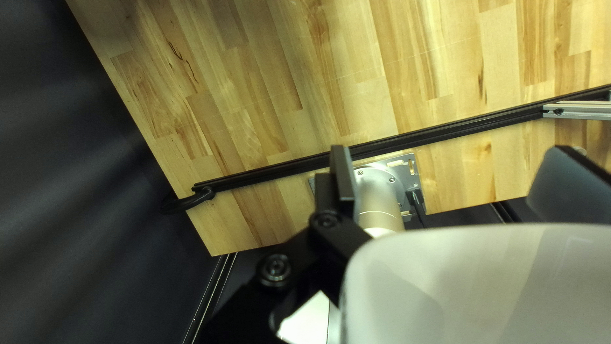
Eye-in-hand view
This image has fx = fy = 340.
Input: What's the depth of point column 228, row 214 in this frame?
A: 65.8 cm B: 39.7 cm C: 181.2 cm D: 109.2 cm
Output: A
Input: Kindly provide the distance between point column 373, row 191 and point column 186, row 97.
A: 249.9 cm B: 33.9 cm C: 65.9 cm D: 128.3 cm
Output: B
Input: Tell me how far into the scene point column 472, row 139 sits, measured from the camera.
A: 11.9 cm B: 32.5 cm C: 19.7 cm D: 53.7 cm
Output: D
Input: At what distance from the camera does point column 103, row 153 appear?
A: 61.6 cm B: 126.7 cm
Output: A
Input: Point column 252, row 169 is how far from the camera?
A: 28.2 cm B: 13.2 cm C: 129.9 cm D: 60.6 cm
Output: D
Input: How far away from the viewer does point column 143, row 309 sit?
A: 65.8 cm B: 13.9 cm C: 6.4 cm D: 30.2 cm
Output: A
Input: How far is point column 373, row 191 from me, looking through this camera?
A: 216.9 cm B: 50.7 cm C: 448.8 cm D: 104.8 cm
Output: B
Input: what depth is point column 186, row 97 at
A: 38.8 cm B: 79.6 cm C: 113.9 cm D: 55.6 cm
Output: D
